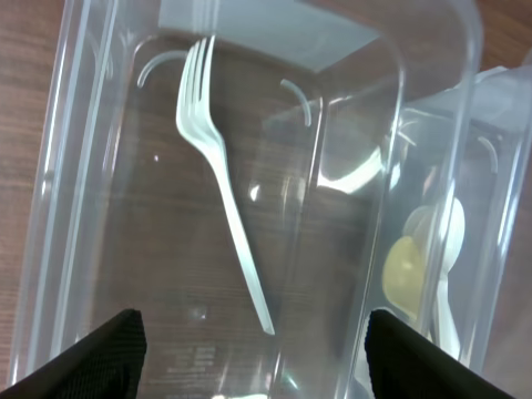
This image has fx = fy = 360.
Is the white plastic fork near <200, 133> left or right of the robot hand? left
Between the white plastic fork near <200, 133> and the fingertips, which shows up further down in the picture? the fingertips
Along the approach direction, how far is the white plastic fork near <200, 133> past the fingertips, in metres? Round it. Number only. 0.12
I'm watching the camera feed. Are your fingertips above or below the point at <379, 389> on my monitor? above
